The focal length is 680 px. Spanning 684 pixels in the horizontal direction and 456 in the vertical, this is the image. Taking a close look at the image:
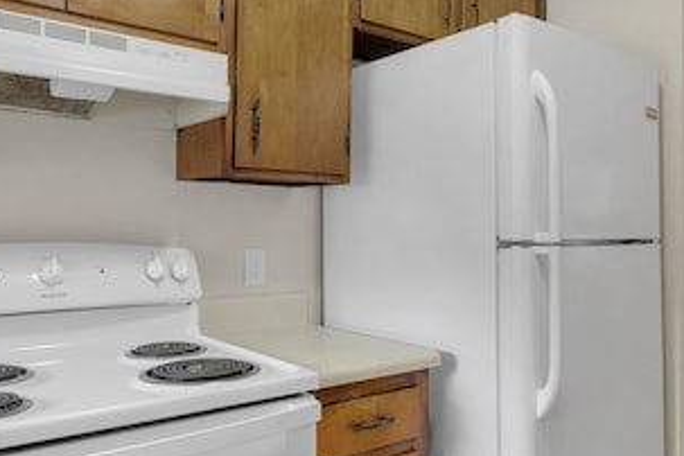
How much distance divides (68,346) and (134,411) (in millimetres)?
562

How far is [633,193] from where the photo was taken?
2007 mm

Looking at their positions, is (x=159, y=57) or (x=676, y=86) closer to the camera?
(x=159, y=57)

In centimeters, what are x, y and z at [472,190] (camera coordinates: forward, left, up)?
(179, -35, 10)

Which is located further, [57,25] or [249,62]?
[249,62]

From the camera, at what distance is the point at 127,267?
5.98 feet

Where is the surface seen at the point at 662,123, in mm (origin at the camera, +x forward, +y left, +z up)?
(2252, -1076, 349)

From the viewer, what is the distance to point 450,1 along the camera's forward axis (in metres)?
2.29

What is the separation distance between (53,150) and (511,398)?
1.37 m

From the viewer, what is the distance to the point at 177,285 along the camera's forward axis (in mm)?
1878

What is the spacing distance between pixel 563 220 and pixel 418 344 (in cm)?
54

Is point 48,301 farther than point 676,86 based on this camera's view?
No

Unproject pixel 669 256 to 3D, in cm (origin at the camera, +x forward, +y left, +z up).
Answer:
(223, -109, -10)

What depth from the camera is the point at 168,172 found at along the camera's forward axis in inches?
81.0

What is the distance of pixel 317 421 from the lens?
1.45 m

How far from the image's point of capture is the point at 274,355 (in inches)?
71.0

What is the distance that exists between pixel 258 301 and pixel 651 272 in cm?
123

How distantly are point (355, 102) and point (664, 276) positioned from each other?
3.87 ft

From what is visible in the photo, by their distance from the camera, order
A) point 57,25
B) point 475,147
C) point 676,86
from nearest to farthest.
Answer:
1. point 57,25
2. point 475,147
3. point 676,86

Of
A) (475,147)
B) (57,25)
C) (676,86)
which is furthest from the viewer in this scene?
(676,86)

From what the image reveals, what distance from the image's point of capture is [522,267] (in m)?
1.69

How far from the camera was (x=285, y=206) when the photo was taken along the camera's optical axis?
2.29m

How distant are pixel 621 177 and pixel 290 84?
99cm
